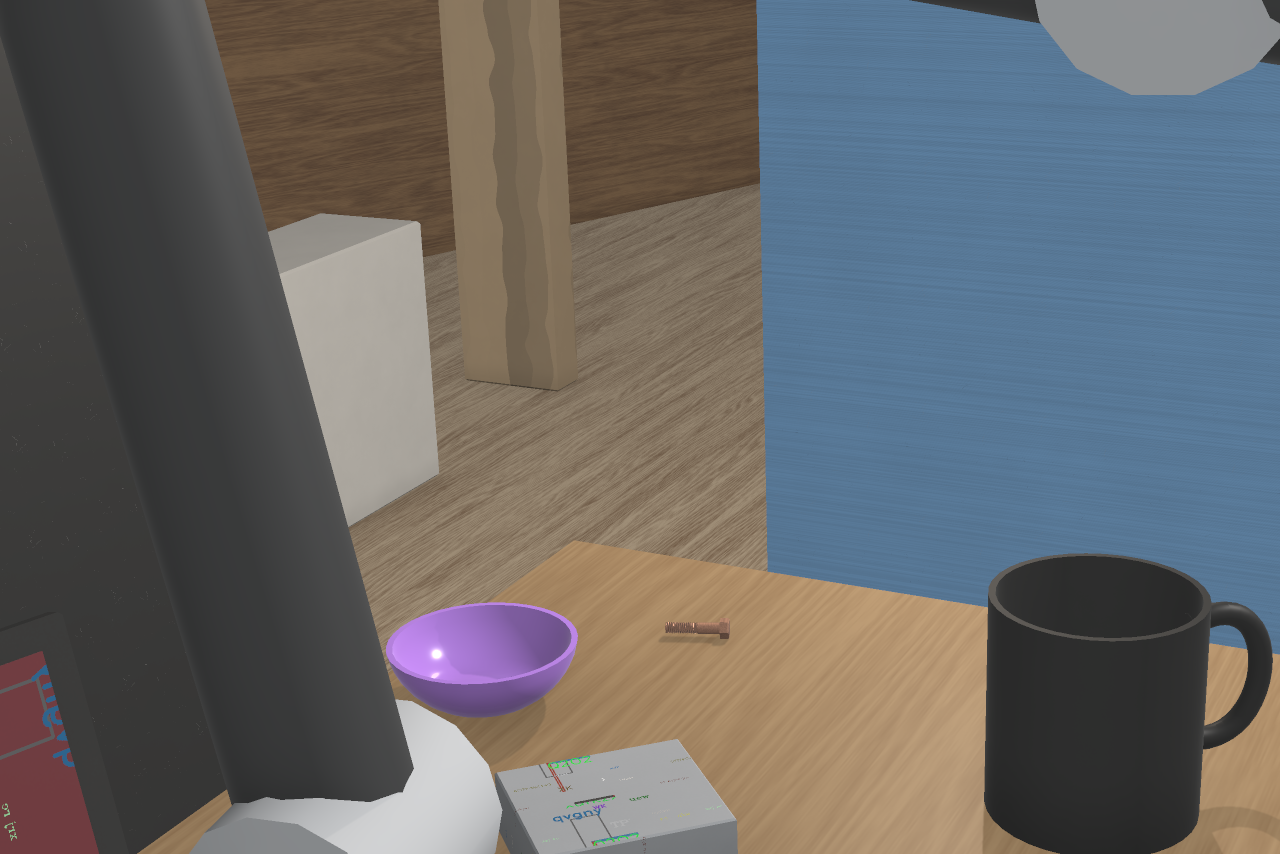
<question>camera to the bolt at (701, 628) distance pls
Tell me briefly.</question>
<answer>Roughly 39.1 inches from the viewpoint.</answer>
<question>What distance is there between the bolt at (701, 628) and the mug at (1105, 703)? Tell me briefly.</question>
<answer>approx 10.8 inches</answer>
<question>How far does the camera sit from the mug at (1105, 703)? Tell me briefly.</question>
<answer>It's roughly 30.0 inches from the lens.</answer>
<question>Depth to the bowl at (482, 657), please. Tell me briefly.</question>
<answer>38.1 inches, roughly.</answer>
<question>camera distance: pixel (421, 603) less than pixel (421, 78)? (yes/no)</question>
<answer>yes</answer>
<question>How far is pixel (606, 222) to the bowl at (482, 657)? Tell me briefly.</question>
<answer>Around 155.5 inches, point to point.</answer>
